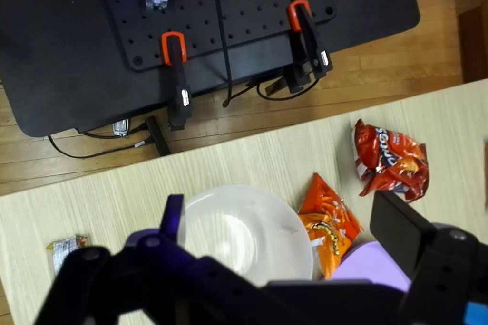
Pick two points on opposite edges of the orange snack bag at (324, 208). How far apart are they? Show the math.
Physical span ≈ 11.8 cm
Opposite edges: (312, 178), (343, 254)
Span in pixels = sqrt((343 - 312)^2 + (254 - 178)^2) = 82 px
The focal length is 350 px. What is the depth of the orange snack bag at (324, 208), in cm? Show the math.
Depth = focal length * physical span / span in pixels = 350 * 11.8 / 82 = 50.4 cm
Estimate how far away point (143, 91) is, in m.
0.448
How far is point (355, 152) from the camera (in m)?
0.530
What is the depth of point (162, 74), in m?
0.453
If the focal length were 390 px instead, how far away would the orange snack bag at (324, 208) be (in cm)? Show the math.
Depth = focal length * physical span / span in pixels = 390 * 11.8 / 82 = 56.1 cm
